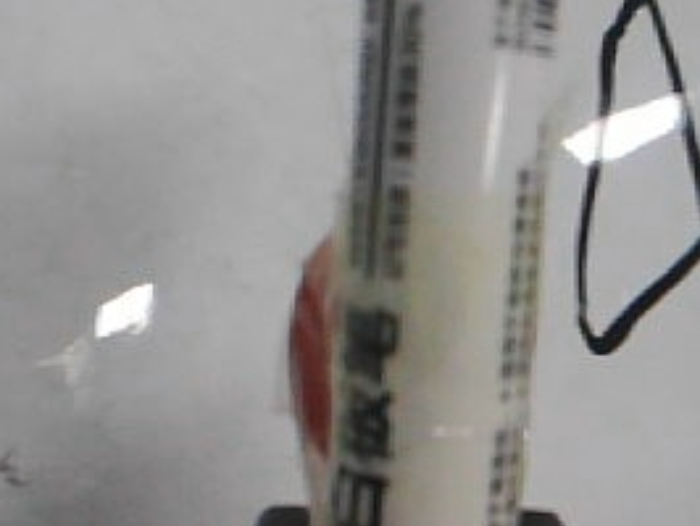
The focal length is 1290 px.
viewer distance to pixel (646,88) (cm) ... 21
distance from pixel (140,398) to pixel (298,93) (cm) ... 5
nearest pick (pixel (430,77), pixel (298,93)) ... pixel (430,77)
shallower of pixel (259,235) and pixel (525,38) ... pixel (525,38)
depth at pixel (659,319) (cm) ... 22
pixel (140,398) range from camera (cm) ... 17
